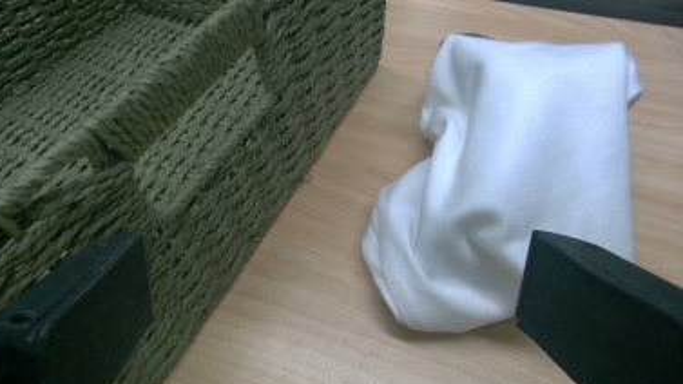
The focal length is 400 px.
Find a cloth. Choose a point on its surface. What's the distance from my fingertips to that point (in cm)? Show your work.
Where the fingertips would meet: at (329, 240), depth ~ 11.2 cm
Cloth: at (513, 171), depth ~ 16.1 cm
Ahead = object depth - fingertip depth = 16.1 - 11.2 = 4.9 cm
Right of the fingertips ~ 8.0 cm
Down from the fingertips ~ -2.5 cm
Straight-line distance = sqrt(ahead**2 + right**2 + down**2) = sqrt(4.9**2 + 8.0**2 + (-2.5)**2) = 9.7 cm
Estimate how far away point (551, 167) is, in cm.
16.5
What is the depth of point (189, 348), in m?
0.19
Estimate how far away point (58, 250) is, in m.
0.11
